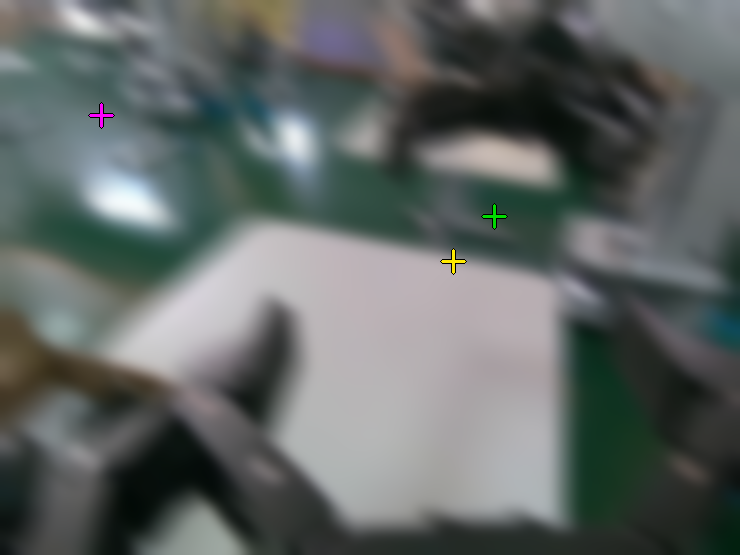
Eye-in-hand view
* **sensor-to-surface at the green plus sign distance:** 2.90 m
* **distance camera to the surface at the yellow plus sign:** 0.89 m
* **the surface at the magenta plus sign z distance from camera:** 3.93 m
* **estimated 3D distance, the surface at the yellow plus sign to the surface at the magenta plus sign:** 3.90 m
